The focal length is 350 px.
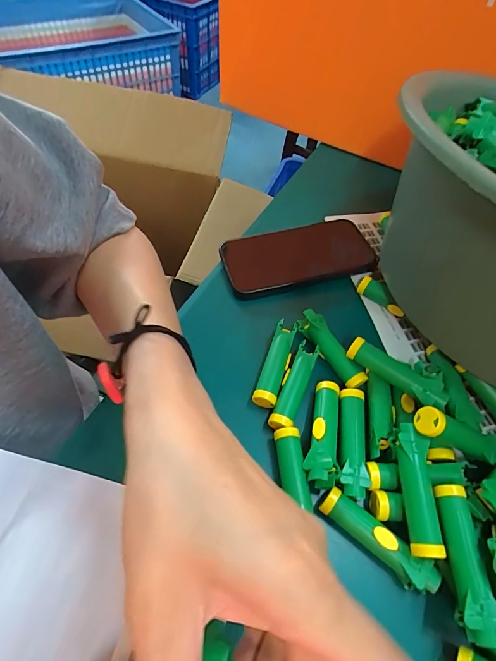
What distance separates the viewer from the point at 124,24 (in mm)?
1910

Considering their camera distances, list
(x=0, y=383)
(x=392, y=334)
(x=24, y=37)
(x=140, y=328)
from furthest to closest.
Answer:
(x=24, y=37)
(x=392, y=334)
(x=0, y=383)
(x=140, y=328)

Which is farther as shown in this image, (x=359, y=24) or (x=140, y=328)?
(x=359, y=24)

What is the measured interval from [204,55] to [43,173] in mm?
2399

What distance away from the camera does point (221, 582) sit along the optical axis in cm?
11.8

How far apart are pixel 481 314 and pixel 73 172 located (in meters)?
0.31

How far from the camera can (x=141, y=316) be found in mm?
187

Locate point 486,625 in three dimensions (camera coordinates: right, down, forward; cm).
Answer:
(13.0, 16.1, 19.3)

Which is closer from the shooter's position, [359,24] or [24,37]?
[359,24]

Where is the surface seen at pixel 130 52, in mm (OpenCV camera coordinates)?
(-540, -1276, 1625)

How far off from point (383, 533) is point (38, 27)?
8.740 feet

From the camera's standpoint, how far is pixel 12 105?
0.815 ft

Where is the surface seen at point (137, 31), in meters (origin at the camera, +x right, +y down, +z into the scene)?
(-0.570, -1.547, 1.833)

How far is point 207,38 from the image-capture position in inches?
80.26

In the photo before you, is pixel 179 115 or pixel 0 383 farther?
pixel 179 115

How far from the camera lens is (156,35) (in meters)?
1.72

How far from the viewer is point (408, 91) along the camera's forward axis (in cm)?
27.2

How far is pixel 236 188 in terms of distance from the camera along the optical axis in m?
0.84

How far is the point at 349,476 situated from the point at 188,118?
89.7cm

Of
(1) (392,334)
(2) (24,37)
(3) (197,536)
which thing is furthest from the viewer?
(2) (24,37)

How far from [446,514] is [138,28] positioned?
241.3 centimetres

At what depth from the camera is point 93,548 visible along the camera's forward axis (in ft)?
0.74

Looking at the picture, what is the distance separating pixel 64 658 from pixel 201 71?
8.740ft
